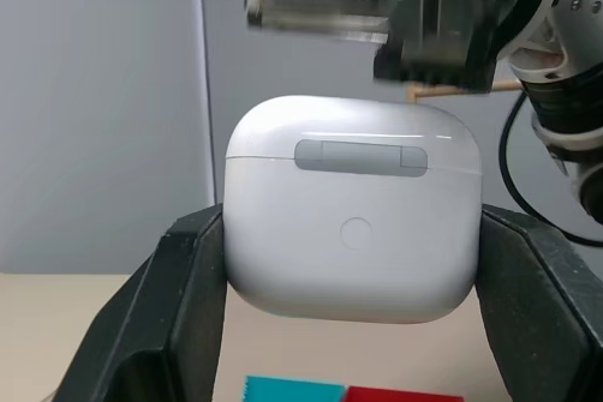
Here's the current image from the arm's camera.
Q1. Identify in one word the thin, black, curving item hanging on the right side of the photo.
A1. cable

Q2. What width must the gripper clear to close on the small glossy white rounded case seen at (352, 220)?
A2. 2.0 in

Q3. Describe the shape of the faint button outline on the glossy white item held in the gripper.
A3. a small circle

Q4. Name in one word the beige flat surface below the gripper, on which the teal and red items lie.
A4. table

